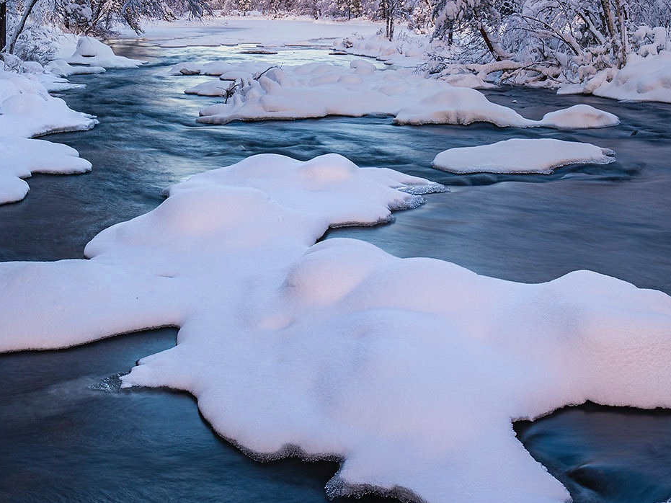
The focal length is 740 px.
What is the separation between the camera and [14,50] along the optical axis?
21905 mm

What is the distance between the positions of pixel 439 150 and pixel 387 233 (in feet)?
16.3

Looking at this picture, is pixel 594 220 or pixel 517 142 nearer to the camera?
pixel 594 220

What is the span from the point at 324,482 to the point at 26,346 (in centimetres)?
220

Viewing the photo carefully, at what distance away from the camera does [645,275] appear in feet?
22.2

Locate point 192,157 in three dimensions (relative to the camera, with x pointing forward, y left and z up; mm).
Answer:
(11101, 2197, 1440)

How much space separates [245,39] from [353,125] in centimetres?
3701

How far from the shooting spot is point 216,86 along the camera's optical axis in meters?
18.9

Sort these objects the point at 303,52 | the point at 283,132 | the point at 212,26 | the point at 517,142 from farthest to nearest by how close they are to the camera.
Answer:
the point at 212,26 > the point at 303,52 > the point at 283,132 > the point at 517,142

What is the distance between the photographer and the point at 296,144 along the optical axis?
12.6m

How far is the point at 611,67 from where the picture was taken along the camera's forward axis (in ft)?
65.6

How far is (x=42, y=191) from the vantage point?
27.8 ft

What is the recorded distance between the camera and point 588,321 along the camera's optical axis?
445 centimetres

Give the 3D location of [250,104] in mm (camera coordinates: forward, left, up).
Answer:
(15198, 1797, 3061)

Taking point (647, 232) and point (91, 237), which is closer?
point (91, 237)

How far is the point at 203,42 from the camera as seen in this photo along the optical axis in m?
44.2

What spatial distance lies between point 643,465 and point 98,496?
8.38 feet

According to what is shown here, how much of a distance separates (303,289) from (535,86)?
1843 cm

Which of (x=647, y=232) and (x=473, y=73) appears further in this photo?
(x=473, y=73)

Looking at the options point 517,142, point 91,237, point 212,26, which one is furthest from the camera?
point 212,26

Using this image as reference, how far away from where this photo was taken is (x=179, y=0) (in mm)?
17970

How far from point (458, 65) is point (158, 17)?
8964mm

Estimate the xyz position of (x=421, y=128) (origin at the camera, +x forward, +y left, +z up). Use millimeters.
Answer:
(14308, -1582, 2341)
